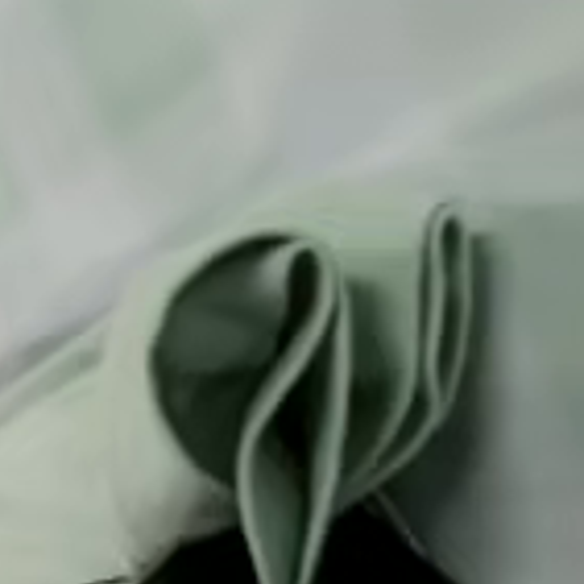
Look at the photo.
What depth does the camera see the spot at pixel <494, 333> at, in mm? About 151 mm
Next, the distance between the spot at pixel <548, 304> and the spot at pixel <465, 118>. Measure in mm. About 30 mm
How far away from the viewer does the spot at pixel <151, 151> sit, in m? About 0.193 m
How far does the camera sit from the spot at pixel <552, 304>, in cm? About 14.2 cm
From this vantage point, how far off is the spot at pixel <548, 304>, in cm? About 14.2 cm
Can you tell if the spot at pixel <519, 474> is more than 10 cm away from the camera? Yes
